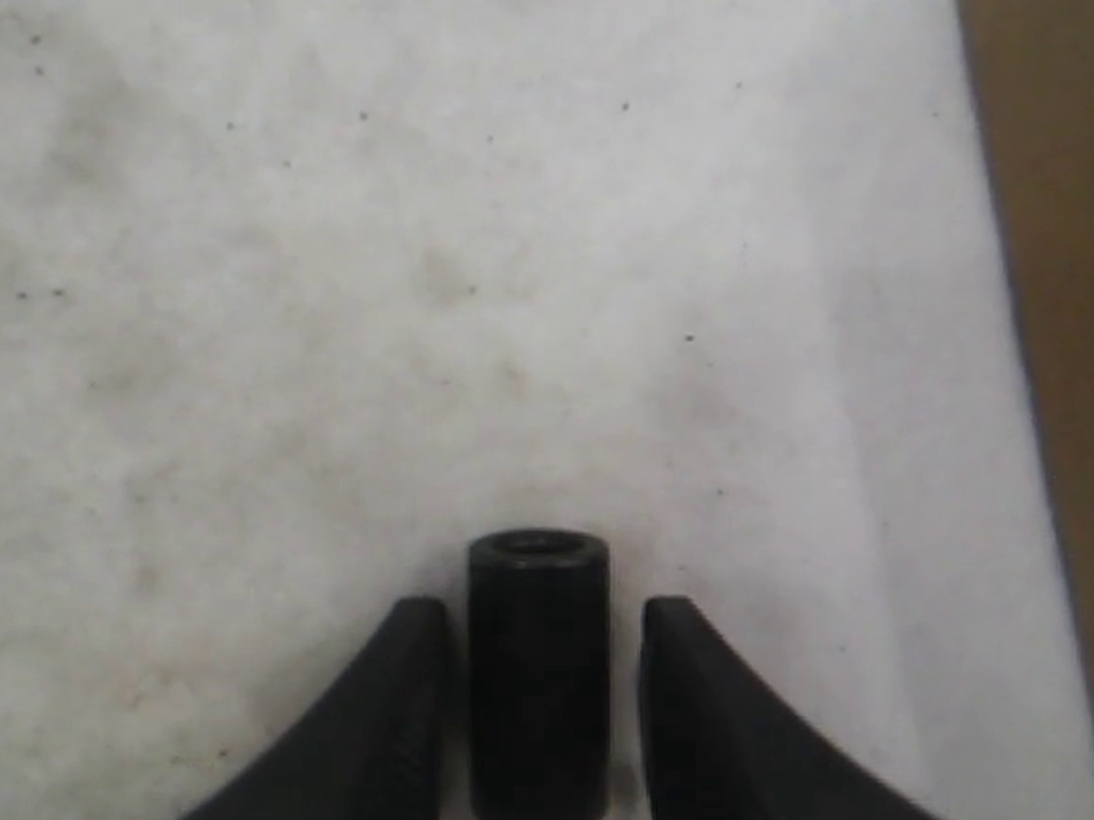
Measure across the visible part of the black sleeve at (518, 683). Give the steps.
Real size ≈ 1.6 cm
Opposite edges: (467, 683), (611, 683)
Apparent size = 611 - 467 = 144 px
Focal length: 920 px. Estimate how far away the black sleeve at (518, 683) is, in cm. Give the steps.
Depth = focal length · real size / apparent size = 920 · 1.6 / 144 = 10.2 cm
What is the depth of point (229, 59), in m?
0.104
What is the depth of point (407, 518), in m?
0.113
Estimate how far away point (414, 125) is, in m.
0.109
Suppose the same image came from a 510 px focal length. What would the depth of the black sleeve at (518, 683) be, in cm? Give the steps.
Depth = focal length · real size / apparent size = 510 · 1.6 / 144 = 5.7 cm
